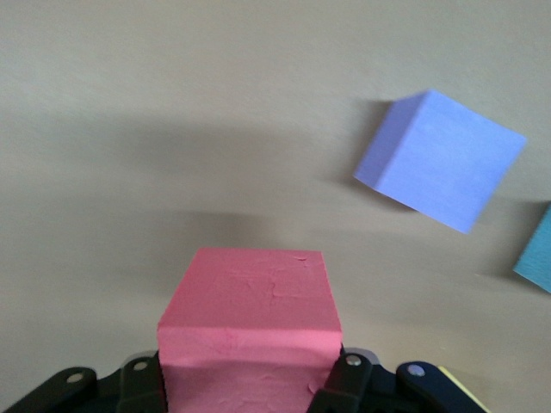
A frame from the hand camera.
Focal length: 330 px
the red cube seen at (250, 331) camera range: 0.104 meters
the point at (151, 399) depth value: 0.088 meters
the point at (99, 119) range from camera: 0.238 meters
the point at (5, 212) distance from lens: 0.255 meters
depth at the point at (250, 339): 0.104 meters
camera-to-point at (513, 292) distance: 0.256 meters
